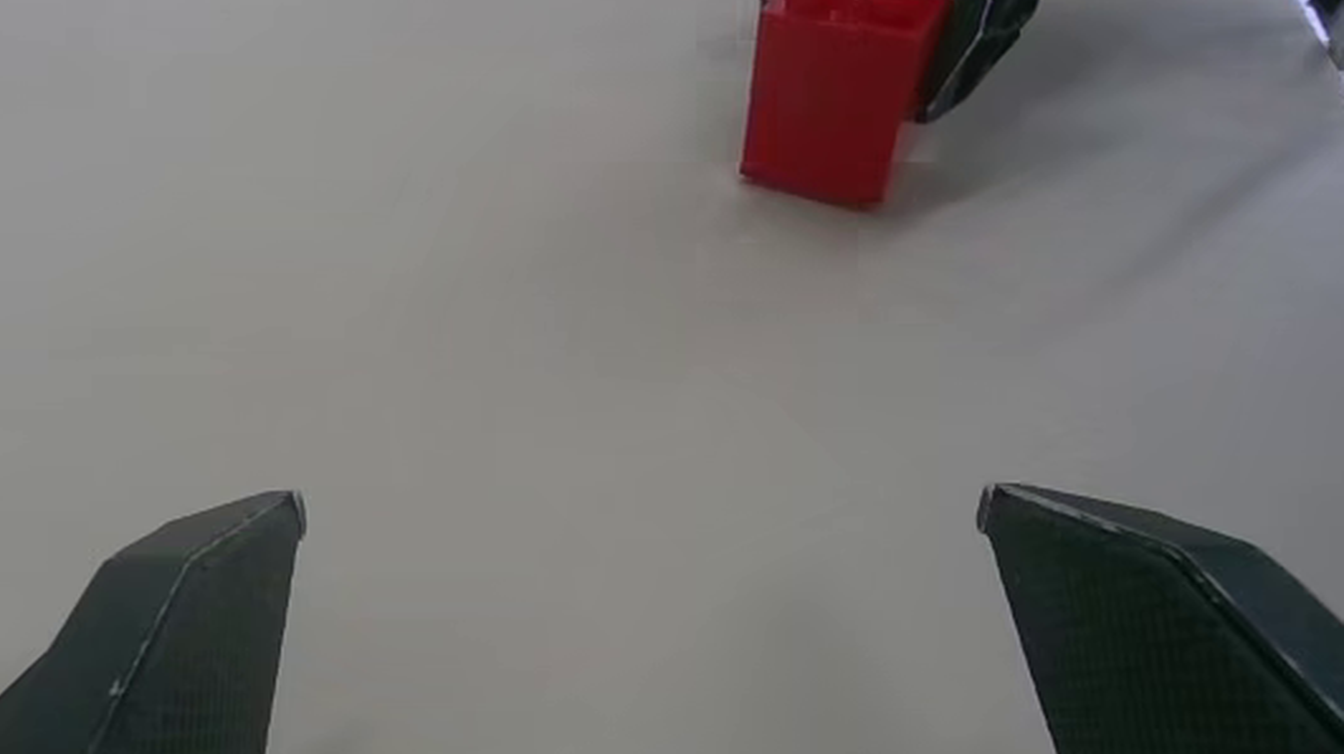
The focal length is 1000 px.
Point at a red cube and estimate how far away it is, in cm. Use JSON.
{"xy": [844, 67], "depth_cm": 19.7}
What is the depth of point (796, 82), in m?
0.203
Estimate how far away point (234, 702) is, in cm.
7.9
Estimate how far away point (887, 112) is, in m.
0.198
